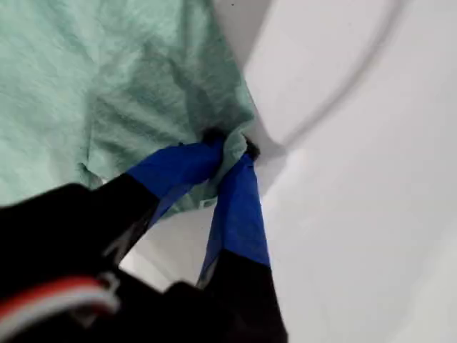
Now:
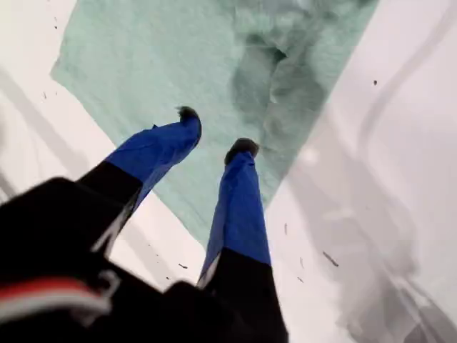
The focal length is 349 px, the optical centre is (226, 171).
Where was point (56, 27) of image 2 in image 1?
out of view
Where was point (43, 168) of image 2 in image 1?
out of view
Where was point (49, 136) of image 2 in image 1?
out of view
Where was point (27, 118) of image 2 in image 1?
out of view
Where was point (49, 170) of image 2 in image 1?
out of view
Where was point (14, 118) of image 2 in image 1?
out of view
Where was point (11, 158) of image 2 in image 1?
out of view
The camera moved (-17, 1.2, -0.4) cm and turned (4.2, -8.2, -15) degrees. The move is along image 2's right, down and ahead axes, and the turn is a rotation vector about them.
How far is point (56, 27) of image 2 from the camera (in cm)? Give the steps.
Same point in image 1: out of view, so can't triangulate
Depth ≈ 34.1 cm
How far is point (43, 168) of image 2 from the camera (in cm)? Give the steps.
Same point in image 1: out of view, so can't triangulate
Depth ≈ 44.3 cm
